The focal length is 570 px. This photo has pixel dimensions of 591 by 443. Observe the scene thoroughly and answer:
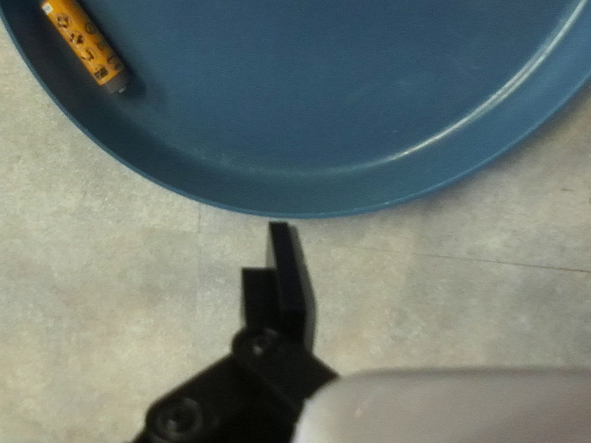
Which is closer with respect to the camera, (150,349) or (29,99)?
(29,99)

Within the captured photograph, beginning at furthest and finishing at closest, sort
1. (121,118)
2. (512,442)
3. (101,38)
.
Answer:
(121,118) > (101,38) > (512,442)

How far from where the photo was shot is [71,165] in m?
0.28

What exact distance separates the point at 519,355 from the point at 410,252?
91 mm

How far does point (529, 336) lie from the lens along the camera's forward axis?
331 mm

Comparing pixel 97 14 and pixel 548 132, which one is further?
pixel 548 132

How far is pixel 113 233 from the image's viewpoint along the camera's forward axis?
0.989 feet

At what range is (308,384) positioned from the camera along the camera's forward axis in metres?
0.10

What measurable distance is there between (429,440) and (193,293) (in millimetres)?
259

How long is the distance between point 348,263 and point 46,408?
0.759 ft

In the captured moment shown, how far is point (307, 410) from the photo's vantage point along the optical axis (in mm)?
78

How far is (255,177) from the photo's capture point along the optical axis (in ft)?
0.91

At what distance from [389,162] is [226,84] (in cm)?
8.3

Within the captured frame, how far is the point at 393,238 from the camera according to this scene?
301mm

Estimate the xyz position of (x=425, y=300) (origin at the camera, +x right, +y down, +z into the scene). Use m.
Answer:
(0.067, 0.041, 0.320)

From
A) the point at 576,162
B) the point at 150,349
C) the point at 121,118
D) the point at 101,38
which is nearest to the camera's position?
the point at 101,38

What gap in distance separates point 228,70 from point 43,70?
3.20 inches

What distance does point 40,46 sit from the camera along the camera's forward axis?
0.23 m

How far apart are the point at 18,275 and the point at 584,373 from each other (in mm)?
307

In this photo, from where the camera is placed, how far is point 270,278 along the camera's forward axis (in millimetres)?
132

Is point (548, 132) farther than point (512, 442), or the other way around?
point (548, 132)

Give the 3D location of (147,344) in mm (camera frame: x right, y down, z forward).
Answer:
(-90, 75, 342)

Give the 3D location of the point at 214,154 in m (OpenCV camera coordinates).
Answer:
(-0.039, -0.032, 0.273)
